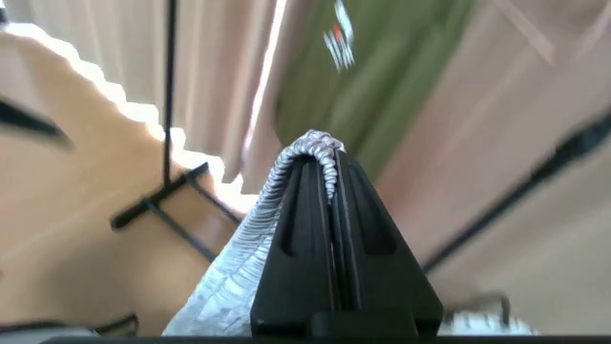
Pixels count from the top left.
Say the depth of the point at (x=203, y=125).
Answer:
The camera is 96.6cm from the point at (x=203, y=125).
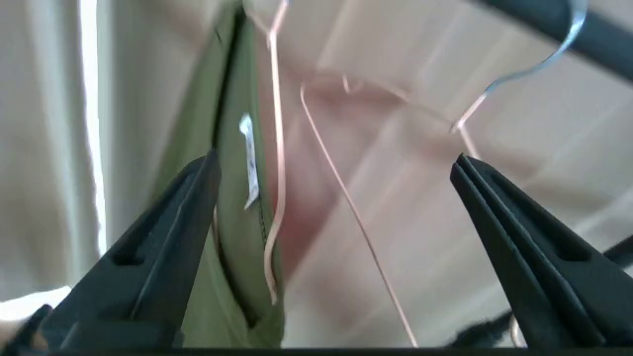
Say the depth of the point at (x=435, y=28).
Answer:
The camera is 35.9cm from the point at (x=435, y=28).
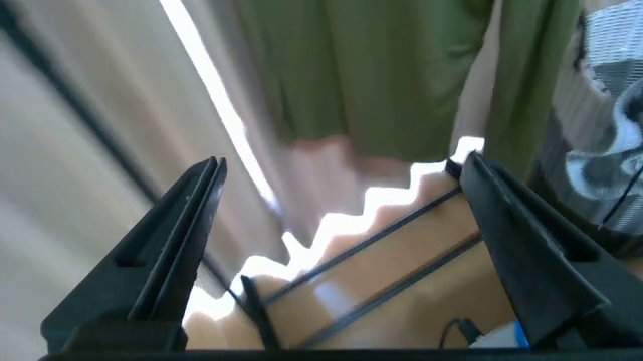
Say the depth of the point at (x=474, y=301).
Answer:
The camera is 78.3cm from the point at (x=474, y=301).
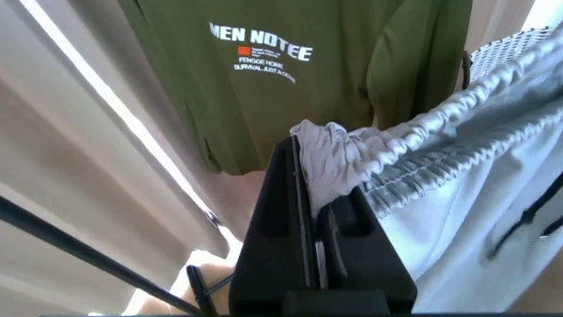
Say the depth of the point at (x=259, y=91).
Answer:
The camera is 45.5cm from the point at (x=259, y=91).
